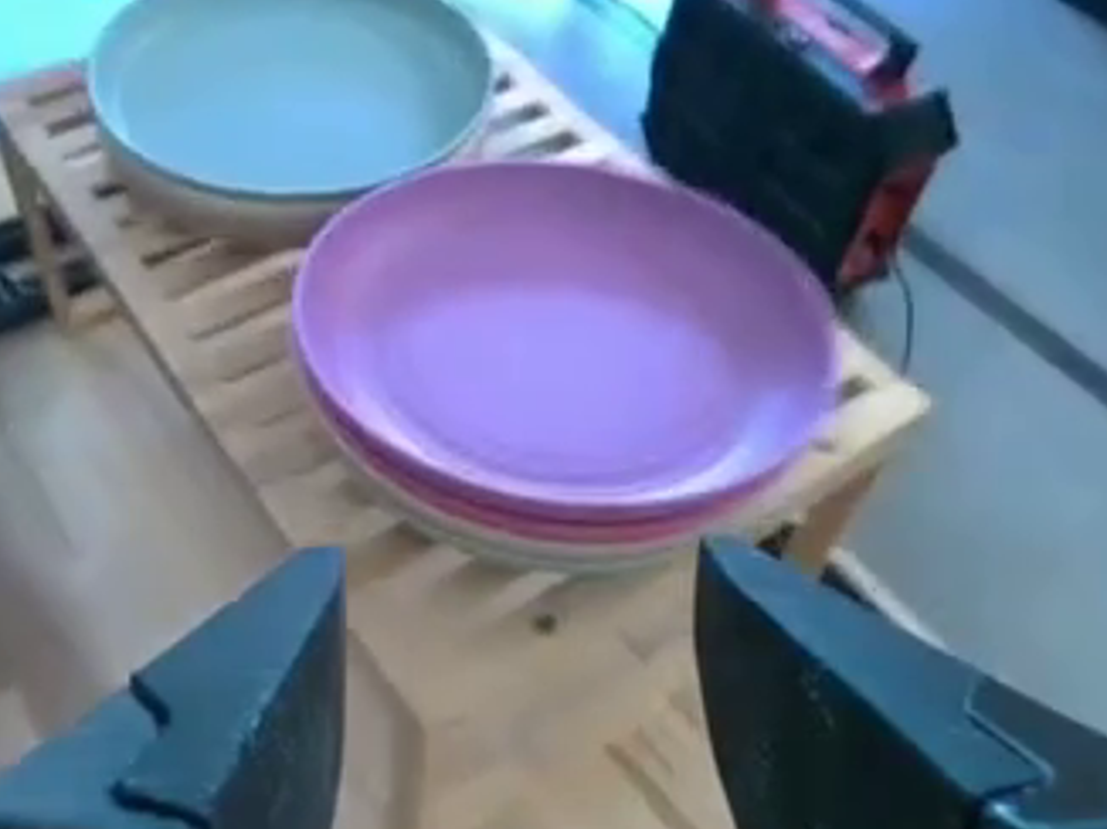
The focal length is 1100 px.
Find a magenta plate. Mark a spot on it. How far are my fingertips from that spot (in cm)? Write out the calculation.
Where the fingertips would meet: pixel (527, 587), depth ≈ 10.9 cm
Magenta plate: pixel (561, 331), depth ≈ 41.8 cm
Forward = object depth − fingertip depth = 41.8 − 10.9 = 30.9 cm
Right of the fingertips ≈ 4.3 cm
Down from the fingertips ≈ -4.4 cm
Straight-line distance = √(forward² + right² + down²) = √(30.9² + 4.3² + (-4.4)²) = 31.5 cm
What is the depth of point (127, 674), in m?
0.538
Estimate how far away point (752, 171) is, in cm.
188.5
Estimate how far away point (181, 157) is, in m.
0.493
